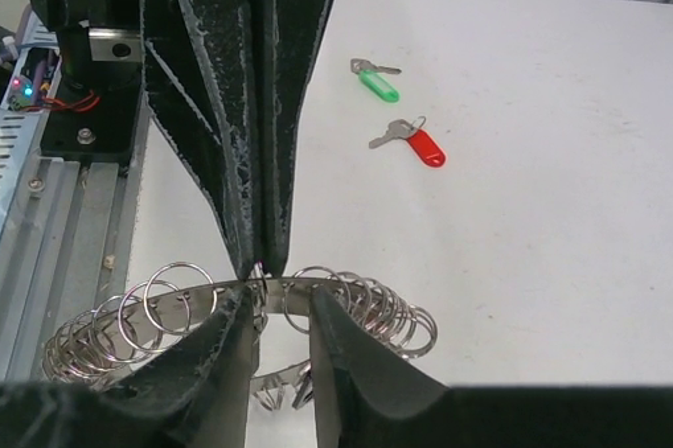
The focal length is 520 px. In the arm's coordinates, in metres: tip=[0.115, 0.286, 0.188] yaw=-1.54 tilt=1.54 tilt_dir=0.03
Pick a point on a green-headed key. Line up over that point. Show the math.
Green-headed key: at (376, 82)
Going straight down, the gripper lands at: (279, 303)
Gap right in the image ≈ 0.108 m
Gap up in the image ≈ 0.350 m
Image right, in the arm's axes = (cos(yaw), sin(yaw)) = (cos(-1.54), sin(-1.54)) = (0.031, -1.000)
Image up, in the arm's axes = (-sin(yaw), cos(yaw)) = (1.000, 0.031)
Move = gap right · image right + gap up · image up = 0.108 · (0.031, -1.000) + 0.350 · (1.000, 0.031) = (0.353, -0.097) m
Target = tip + move = (0.115, 0.286) + (0.353, -0.097) = (0.468, 0.189) m
Length of the move = √(0.353² + (-0.097)²) = 0.366 m
Lined up before moving (within 0.02 m)? 0.366 ≥ 0.02, so no
